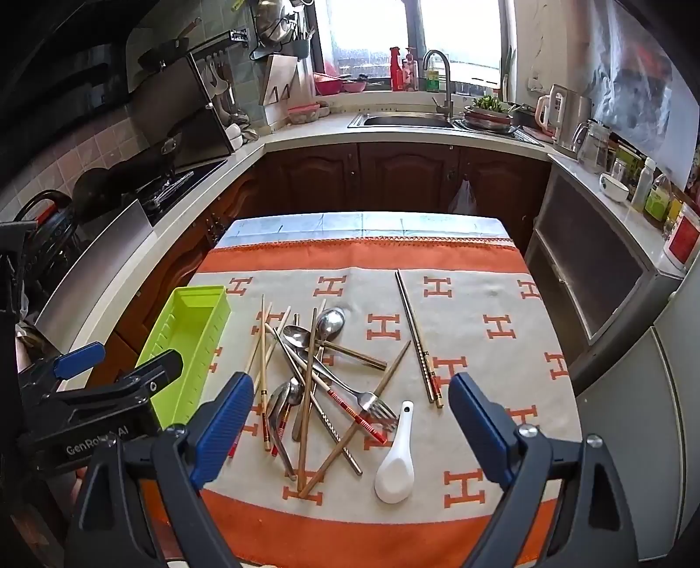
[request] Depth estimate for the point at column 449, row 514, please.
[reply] ~19.9cm
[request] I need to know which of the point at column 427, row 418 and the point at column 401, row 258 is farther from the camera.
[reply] The point at column 401, row 258
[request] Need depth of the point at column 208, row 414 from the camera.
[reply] ~8.0cm
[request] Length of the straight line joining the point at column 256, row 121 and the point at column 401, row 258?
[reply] ~96.9cm
